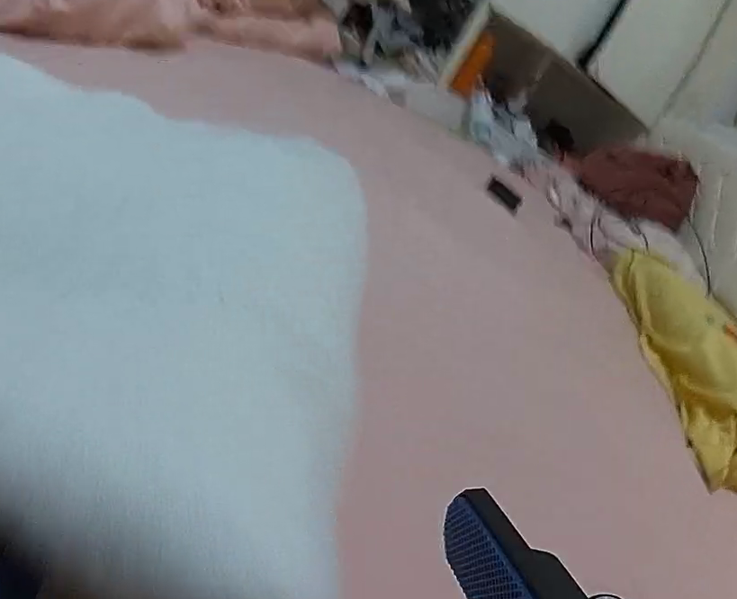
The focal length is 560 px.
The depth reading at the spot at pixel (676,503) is 399 millimetres.
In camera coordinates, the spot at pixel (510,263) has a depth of 640 millimetres.
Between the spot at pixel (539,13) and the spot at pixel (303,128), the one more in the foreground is the spot at pixel (303,128).
